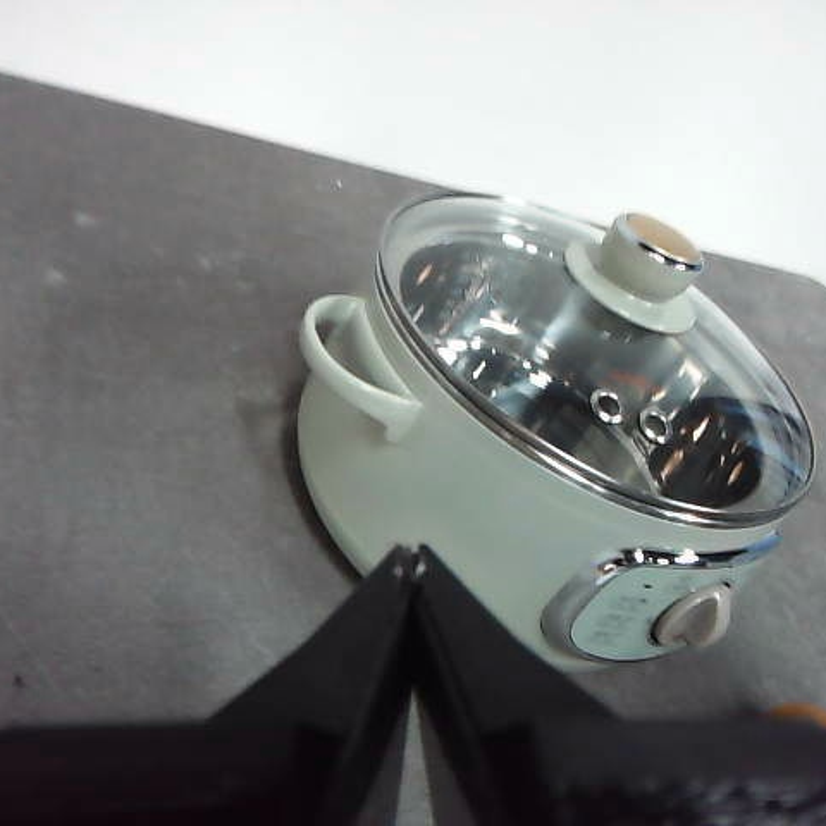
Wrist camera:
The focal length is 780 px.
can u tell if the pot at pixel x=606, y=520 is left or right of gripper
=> Right.
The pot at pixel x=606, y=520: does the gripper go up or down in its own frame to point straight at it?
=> Down.
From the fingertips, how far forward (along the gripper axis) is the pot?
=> 16.4 centimetres.
